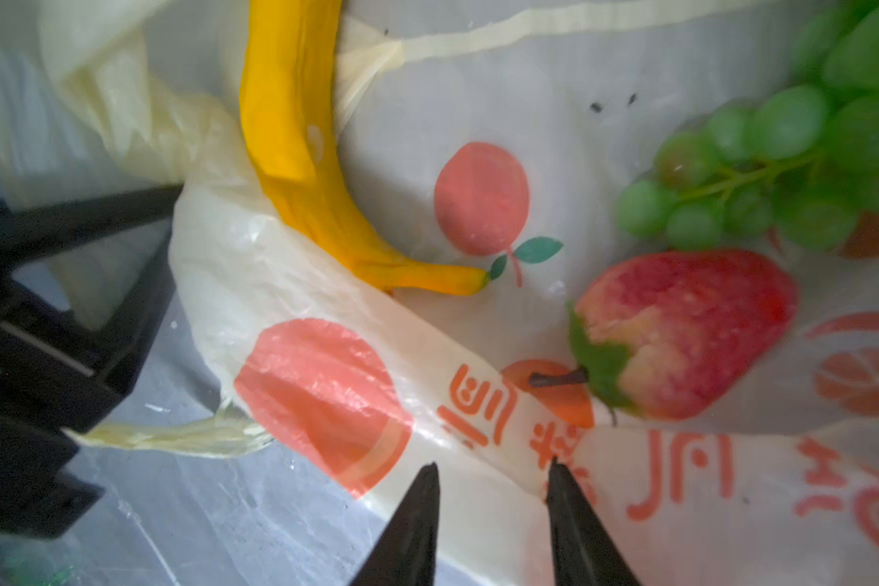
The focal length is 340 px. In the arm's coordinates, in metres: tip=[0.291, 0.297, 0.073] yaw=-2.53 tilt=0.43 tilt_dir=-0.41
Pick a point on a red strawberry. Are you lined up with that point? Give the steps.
Red strawberry: pixel (685, 333)
Going straight down, the gripper lands at: (496, 450)
Error right in the image ≈ 0.054 m
Error up in the image ≈ 0.039 m
Image right, in the arm's axes = (cos(yaw), sin(yaw)) = (cos(-2.53), sin(-2.53)) = (-0.819, -0.574)
Image up, in the arm's axes = (-sin(yaw), cos(yaw)) = (0.574, -0.819)
Move = error right × image right + error up × image up = 0.054 × (-0.819, -0.574) + 0.039 × (0.574, -0.819) = (-0.022, -0.063) m
New position = tip + move = (0.291, 0.297) + (-0.022, -0.063) = (0.269, 0.234) m
Distance to move = √((-0.022)² + (-0.063)²) = 0.067 m
Lined up (within 0.02 m)? 0.067 ≥ 0.02, so no
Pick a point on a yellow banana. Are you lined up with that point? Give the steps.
Yellow banana: pixel (295, 130)
Going straight down, the gripper lands at: (496, 450)
Error right in the image ≈ -0.081 m
Error up in the image ≈ 0.103 m
Image right, in the arm's axes = (cos(yaw), sin(yaw)) = (cos(-2.53), sin(-2.53)) = (-0.819, -0.574)
Image up, in the arm's axes = (-sin(yaw), cos(yaw)) = (0.574, -0.819)
Move = error right × image right + error up × image up = -0.081 × (-0.819, -0.574) + 0.103 × (0.574, -0.819) = (0.125, -0.038) m
New position = tip + move = (0.291, 0.297) + (0.125, -0.038) = (0.416, 0.259) m
Distance to move = √(0.125² + (-0.038)²) = 0.131 m
Lined up (within 0.02 m)? 0.131 ≥ 0.02, so no
